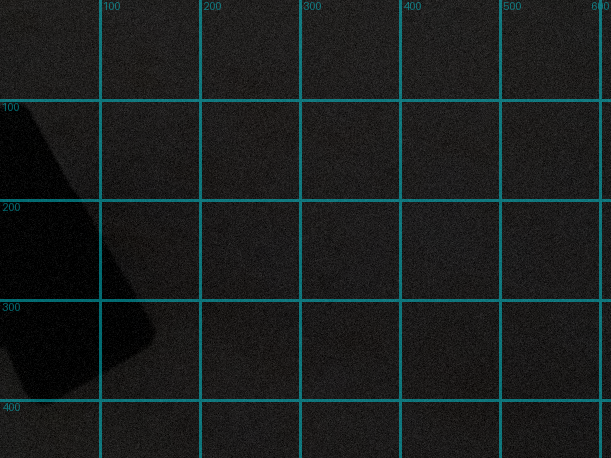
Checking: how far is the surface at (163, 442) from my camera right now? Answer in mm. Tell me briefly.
Estimated at 374 millimeters.
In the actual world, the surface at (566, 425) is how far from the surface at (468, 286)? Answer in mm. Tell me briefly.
Just about 83 millimeters.
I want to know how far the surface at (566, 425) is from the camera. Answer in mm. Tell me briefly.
Estimated at 357 millimeters.
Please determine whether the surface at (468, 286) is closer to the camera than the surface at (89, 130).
Yep.
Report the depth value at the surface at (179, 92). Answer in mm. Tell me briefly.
Roughly 503 millimeters.
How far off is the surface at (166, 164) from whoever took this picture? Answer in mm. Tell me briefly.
About 470 millimeters.
